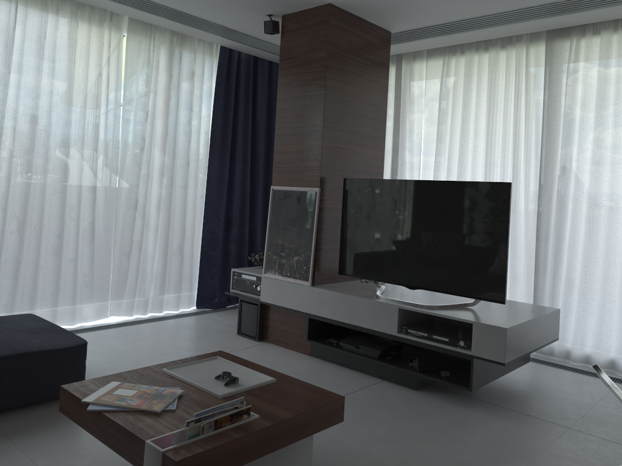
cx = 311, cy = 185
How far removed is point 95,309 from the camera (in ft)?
14.4

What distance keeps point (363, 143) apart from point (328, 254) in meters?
0.93

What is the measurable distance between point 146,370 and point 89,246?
226cm

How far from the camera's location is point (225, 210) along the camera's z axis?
5.40m

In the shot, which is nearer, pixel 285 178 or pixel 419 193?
pixel 419 193

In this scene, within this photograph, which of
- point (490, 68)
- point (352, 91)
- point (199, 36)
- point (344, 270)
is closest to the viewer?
point (344, 270)

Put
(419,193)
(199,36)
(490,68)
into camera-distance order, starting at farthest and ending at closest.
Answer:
(199,36), (490,68), (419,193)

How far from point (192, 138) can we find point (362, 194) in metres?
2.04

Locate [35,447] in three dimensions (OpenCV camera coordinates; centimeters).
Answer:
(-118, 113, 230)

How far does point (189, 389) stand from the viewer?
85.0 inches

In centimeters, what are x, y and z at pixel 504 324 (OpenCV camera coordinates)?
(105, 76, 292)

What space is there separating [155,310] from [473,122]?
3288mm

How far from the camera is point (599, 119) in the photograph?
396cm

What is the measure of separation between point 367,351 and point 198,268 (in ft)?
7.45

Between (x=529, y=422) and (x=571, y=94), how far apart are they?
2.45 m

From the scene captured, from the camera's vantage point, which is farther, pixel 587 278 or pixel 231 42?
pixel 231 42

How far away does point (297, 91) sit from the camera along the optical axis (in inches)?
160

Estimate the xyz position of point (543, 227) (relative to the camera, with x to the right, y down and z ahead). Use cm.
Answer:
(184, 34, 424)

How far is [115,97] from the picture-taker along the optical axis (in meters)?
4.46

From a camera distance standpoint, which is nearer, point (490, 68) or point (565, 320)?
point (565, 320)

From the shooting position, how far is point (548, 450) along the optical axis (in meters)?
2.55

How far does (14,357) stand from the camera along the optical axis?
2.60m

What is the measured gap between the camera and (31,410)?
267cm
